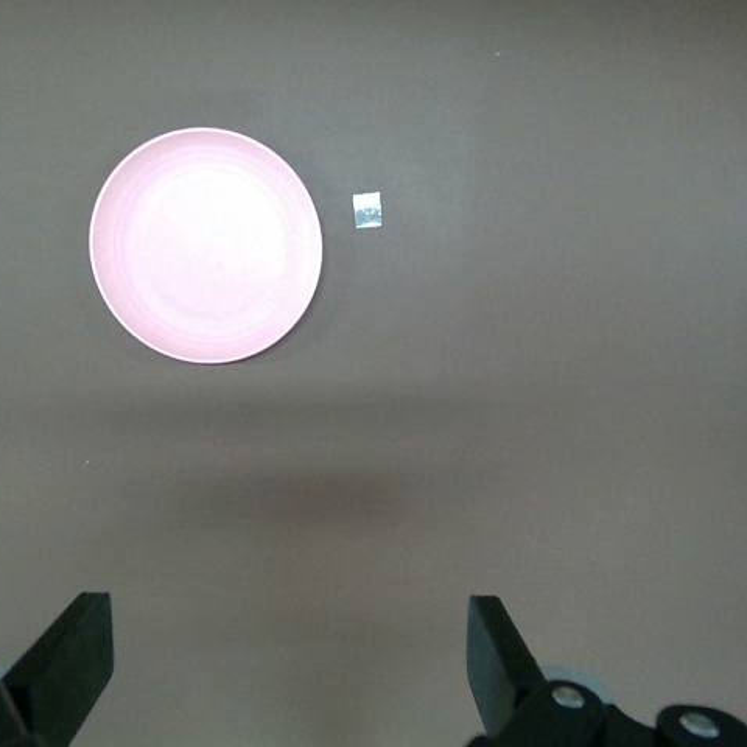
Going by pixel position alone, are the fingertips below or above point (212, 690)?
above

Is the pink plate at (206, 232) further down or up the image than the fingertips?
up

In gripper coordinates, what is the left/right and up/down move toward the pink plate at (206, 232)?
left 10.0 cm; up 16.0 cm

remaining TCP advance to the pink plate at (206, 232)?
38.5 cm

